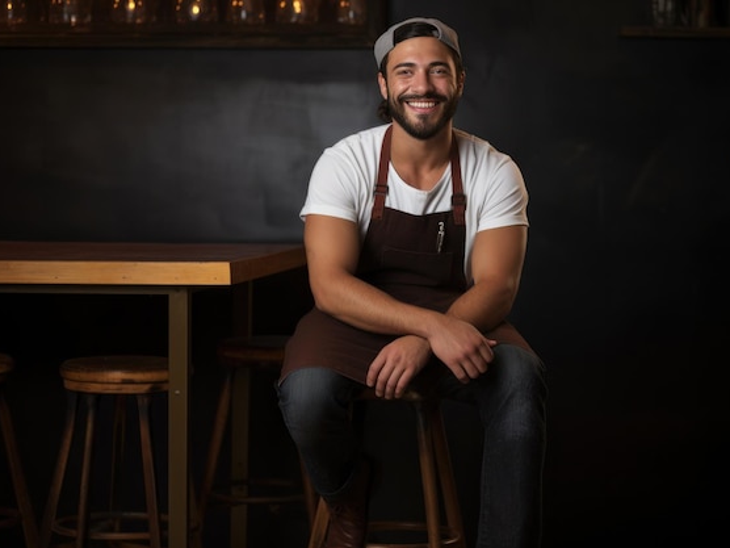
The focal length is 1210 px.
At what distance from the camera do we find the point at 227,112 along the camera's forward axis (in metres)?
3.82

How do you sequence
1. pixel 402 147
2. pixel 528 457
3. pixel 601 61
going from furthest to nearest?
pixel 601 61
pixel 402 147
pixel 528 457

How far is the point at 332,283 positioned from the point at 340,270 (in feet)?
0.17

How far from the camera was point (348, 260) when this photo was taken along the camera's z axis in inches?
119

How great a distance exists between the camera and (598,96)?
148 inches

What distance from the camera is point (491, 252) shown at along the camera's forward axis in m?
3.04

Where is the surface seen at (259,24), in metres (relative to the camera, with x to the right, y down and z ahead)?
(-0.33, -0.77, 3.76)

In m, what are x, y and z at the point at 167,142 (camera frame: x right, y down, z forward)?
(-0.63, -0.42, 3.85)

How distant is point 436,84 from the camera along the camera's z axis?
10.1ft

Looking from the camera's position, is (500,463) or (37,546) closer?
(500,463)

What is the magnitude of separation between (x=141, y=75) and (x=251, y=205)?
54cm

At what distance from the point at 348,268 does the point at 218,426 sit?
688 millimetres

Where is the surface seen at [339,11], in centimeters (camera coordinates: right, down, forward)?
(-8, -81, 376)

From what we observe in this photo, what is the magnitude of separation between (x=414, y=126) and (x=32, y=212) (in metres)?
1.45

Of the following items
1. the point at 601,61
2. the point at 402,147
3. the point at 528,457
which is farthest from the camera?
the point at 601,61

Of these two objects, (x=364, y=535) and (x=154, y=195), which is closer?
(x=364, y=535)

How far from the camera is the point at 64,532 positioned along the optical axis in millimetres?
3238

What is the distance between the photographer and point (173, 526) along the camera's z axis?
8.88 feet

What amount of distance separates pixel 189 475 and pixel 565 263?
1545mm

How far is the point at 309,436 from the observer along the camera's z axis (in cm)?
272

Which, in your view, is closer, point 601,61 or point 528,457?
point 528,457

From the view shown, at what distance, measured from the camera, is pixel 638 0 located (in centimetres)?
375

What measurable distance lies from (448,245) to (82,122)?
1.40 m
